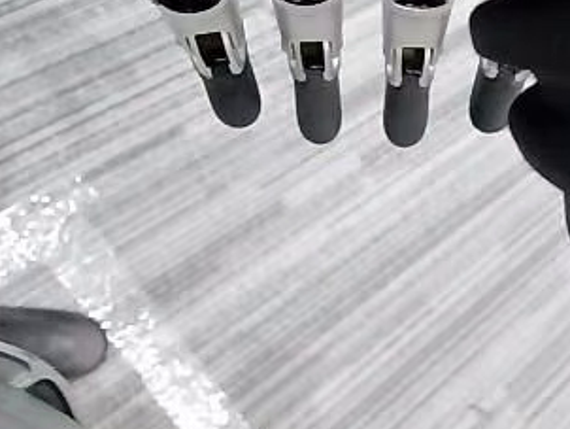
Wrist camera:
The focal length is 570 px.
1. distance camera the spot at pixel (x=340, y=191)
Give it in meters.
0.649 meters.
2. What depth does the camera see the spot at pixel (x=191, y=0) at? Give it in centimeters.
13.2 centimeters.
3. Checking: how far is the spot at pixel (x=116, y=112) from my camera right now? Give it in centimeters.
59.6 centimeters.
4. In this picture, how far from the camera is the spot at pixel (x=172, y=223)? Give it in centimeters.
59.5 centimeters.
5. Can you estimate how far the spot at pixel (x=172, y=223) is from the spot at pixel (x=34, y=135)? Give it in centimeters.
14.0 centimeters.
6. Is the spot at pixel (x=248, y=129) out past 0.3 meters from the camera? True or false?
True.
